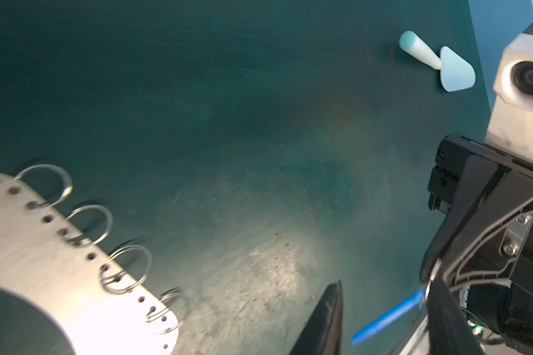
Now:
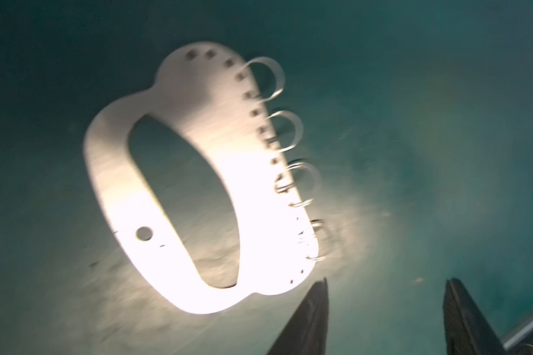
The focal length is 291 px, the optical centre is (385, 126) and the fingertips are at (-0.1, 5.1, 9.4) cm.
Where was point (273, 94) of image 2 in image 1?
[63, 195]
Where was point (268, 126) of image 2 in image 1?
[69, 226]
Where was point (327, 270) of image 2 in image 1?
[197, 332]
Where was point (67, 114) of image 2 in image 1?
out of view
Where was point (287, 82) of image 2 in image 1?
[74, 177]
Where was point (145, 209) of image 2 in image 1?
out of view
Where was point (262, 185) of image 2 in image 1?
[80, 285]
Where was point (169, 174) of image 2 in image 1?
out of view
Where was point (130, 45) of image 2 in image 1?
out of view
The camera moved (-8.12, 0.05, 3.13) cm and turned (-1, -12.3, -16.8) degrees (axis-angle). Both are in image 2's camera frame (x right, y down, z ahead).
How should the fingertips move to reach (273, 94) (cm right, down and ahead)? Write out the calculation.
In image 1: (63, 195)
Lens distortion: small
With the camera's turn undone = (63, 195) rotated by (1, 12.3, 16.8) degrees = (173, 107)
Parallax in x = 173 − 273 = -100 px
Pixels from centre = 173 − 385 = -212 px
Depth = (focal length × move right − pixels from centre × move ahead) ÷ parallax = (291 × (-8.12) − (-212) × 3.13) ÷ (-100) = (-2362.92 − (-663.56)) ÷ (-100) = -1699.36 ÷ (-100) = 17.0 cm
Right of the camera ≈ -6.5 cm
Down from the camera ≈ -1.7 cm
Offset = (right, down, depth) − fingertips = (-6.5, -1.7, 17.0) − (-0.1, 5.1, 9.4) = (-6.4, -6.8, 7.6) cm
Is that point where the fingertips would close? no
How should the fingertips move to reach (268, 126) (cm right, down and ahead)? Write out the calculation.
In image 1: (69, 226)
Lens distortion: small
With the camera's turn undone = (69, 226) rotated by (1, 12.3, 16.8) degrees = (170, 133)
Parallax in x = 170 − 268 = -98 px
Pixels from centre = 170 − 385 = -215 px
Depth = (focal length × move right − pixels from centre × move ahead) ÷ parallax = (291 × (-8.12) − (-215) × 3.13) ÷ (-98) = (-2362.92 − (-672.95)) ÷ (-98) = -1689.97 ÷ (-98) = 17.2 cm
Right of the camera = (x − centre x) × depth ÷ focal length = (268 − 385) × 17.2 ÷ 291 = -6.9 cm
Down from the camera = (y − centre y) × depth ÷ focal length = (126 − 126) × 17.2 ÷ 291 = 0.0 cm
Offset = (right, down, depth) − fingertips = (-6.9, 0.0, 17.2) − (-0.1, 5.1, 9.4) = (-6.8, -5.1, 7.8) cm
Is that point where the fingertips would close? no
